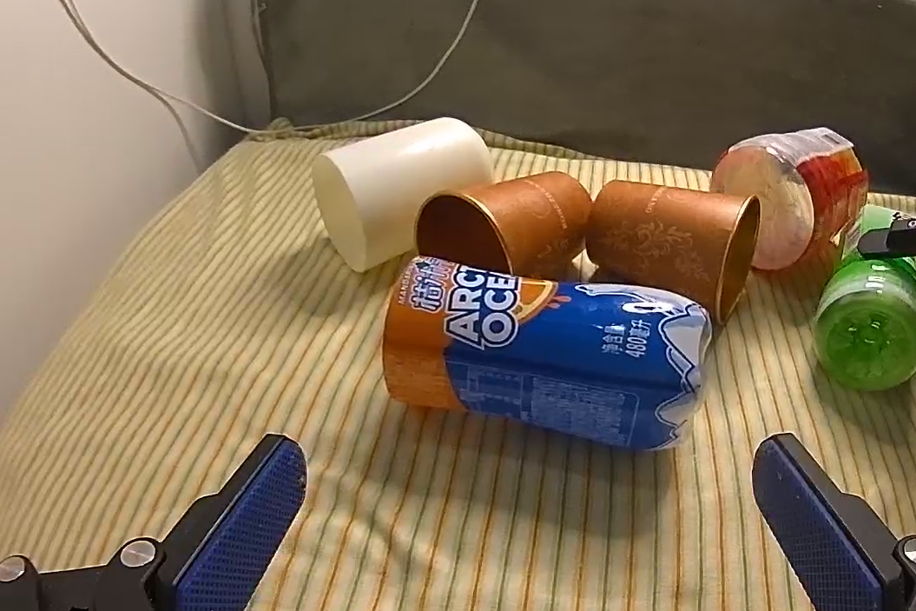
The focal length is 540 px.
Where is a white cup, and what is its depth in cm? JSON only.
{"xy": [373, 185], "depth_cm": 27.2}
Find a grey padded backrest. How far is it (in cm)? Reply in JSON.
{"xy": [730, 40], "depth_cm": 40.8}
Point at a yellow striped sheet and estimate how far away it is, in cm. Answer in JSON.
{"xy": [479, 597], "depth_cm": 16.8}
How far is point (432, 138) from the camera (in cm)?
30.2
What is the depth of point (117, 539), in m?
0.162
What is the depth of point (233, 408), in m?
0.225
